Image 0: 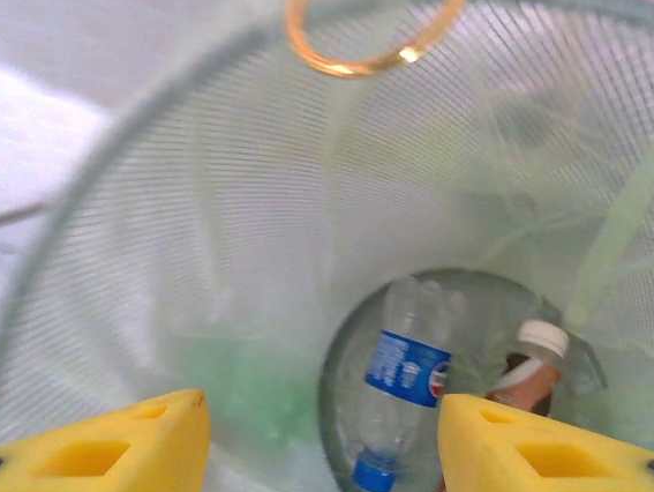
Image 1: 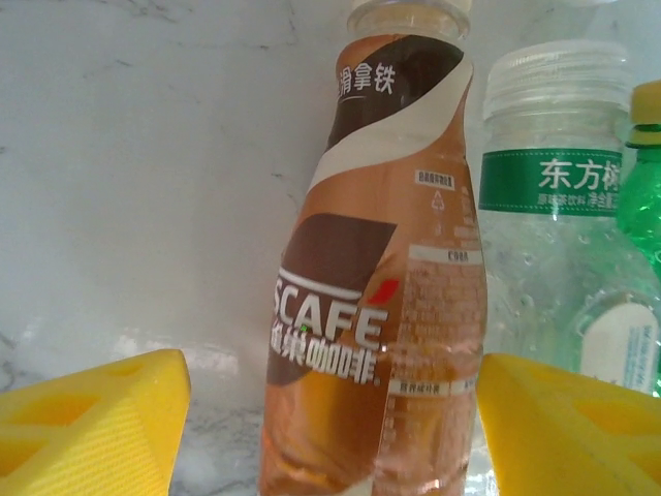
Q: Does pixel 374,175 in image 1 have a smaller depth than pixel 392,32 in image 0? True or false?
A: True.
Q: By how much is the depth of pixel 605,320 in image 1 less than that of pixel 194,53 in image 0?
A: 0.053 m.
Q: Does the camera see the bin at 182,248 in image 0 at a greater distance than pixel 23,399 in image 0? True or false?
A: True.
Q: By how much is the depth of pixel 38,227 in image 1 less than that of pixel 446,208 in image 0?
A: 0.148 m.
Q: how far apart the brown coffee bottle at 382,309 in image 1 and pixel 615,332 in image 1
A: 0.071 m.
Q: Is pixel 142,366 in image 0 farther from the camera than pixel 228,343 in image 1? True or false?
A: True.
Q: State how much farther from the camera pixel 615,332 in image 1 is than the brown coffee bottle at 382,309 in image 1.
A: 0.021 m.
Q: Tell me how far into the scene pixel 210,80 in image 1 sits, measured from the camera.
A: 0.117 m.
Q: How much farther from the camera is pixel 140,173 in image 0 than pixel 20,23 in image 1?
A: 0.076 m.
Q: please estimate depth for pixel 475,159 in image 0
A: 0.202 m.
